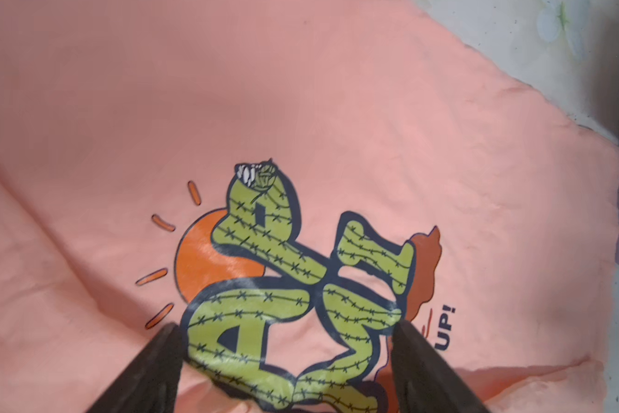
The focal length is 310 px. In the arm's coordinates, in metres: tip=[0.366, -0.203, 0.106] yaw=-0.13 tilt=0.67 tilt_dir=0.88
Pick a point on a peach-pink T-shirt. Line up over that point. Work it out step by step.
Peach-pink T-shirt: pixel (175, 126)
Where the gripper would land: (222, 276)
Error right in the picture ≈ -0.027 m
Error up in the picture ≈ 0.078 m
Picture right, in the arm's axes = (cos(yaw), sin(yaw)) = (cos(-0.13), sin(-0.13)) = (0.992, -0.130)
Picture up, in the arm's axes = (-sin(yaw), cos(yaw)) = (0.130, 0.992)
Move = error right × picture right + error up × picture up = -0.027 × (0.992, -0.130) + 0.078 × (0.130, 0.992) = (-0.017, 0.081) m
Target = tip + move = (0.366, -0.203) + (-0.017, 0.081) = (0.349, -0.122) m
Distance to move = √((-0.017)² + 0.081²) = 0.083 m
Lined up before moving (within 0.02 m)? 0.083 ≥ 0.02, so no
